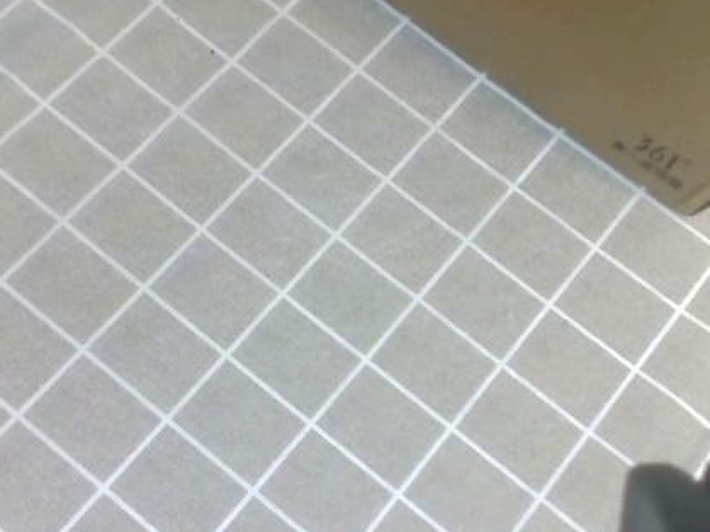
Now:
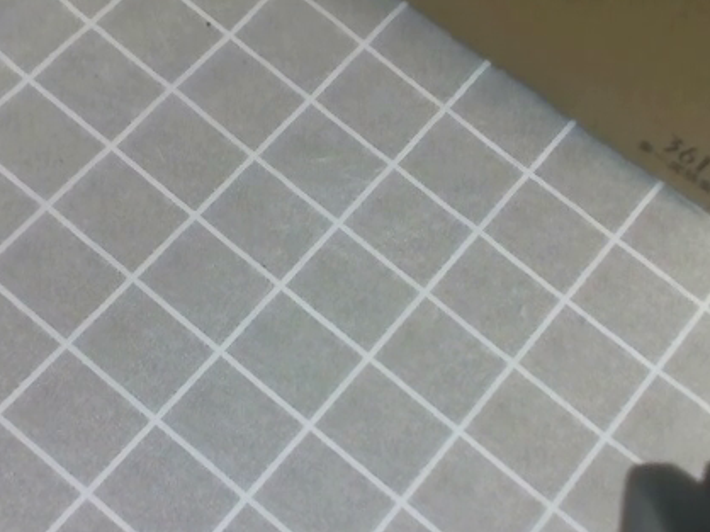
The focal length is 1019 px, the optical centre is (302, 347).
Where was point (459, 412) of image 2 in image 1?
[451, 410]
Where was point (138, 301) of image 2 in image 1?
[149, 309]
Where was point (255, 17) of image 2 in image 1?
[256, 45]
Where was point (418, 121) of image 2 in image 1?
[410, 139]
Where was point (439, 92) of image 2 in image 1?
[428, 113]
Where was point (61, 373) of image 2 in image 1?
[78, 376]
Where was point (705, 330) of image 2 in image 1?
[681, 332]
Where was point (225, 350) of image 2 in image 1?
[231, 354]
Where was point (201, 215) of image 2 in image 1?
[207, 228]
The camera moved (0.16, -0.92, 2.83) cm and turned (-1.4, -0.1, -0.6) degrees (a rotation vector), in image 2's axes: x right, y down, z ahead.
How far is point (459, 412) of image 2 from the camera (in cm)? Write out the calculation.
Match in image 1: (451, 410)
Lens distortion: small
Corrected for the turn = (451, 410) rotated by (1.4, 0.1, 0.6) degrees = (452, 387)
Disparity in y = 387 - 412 = -25 px
Pixels from centre = 387 - 347 = 40 px
Depth = (focal length · move down - pixels from centre · move ahead) / disparity = (1019 · (-0.92) - 40 · 2.83) / (-25) = (-937.48 - 113.2) / (-25) = -1050.68 / (-25) = 42.0 cm
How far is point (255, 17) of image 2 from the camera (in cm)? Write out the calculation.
Match in image 1: (256, 45)
Lens distortion: small
Corrected for the turn = (256, 45) rotated by (1.4, 0.1, 0.6) degrees = (261, 17)
Disparity in x = 261 - 255 = 6 px, too small to triangulate
Depth ≈ 47.4 cm
